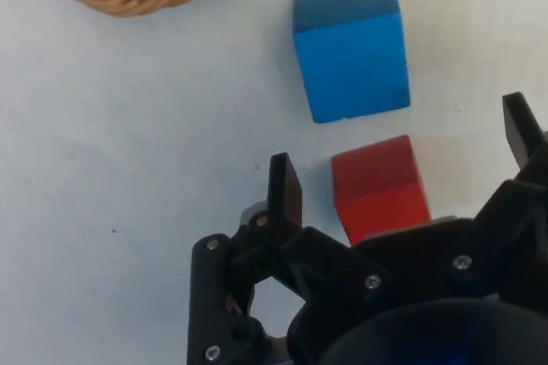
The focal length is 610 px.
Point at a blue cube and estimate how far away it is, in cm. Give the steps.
Position in the image: (348, 26)
Endpoints: (299, 60), (404, 38)
Apparent size = sqrt((404 - 299)^2 + (60 - 38)^2) = 107 px
Real size: about 4.9 cm
Distance = focal length * real size / apparent size = 610 * 4.9 / 107 = 27.9 cm
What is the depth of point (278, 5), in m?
0.318
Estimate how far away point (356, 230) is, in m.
0.350
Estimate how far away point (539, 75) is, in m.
0.346
